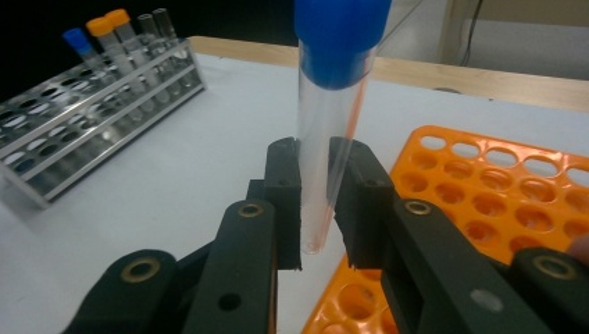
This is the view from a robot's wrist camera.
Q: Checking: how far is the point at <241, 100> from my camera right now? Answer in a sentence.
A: It's about 40.1 centimetres away.
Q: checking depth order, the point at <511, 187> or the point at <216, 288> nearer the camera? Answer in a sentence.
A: The point at <216, 288> is the nearer one.
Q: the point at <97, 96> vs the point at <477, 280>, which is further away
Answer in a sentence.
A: That would be the point at <97, 96>.
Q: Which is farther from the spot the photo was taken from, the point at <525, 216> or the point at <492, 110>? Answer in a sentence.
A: The point at <492, 110> lies farther out.
